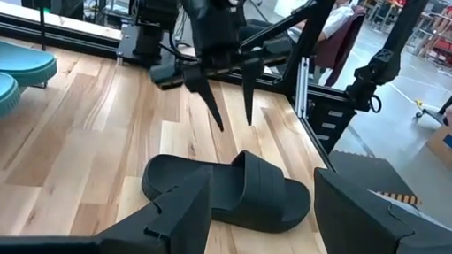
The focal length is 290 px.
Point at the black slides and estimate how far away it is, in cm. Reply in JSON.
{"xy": [232, 192], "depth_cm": 40.6}
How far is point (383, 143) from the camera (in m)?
3.18
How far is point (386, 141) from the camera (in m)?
3.24
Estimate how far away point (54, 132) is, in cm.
42.7
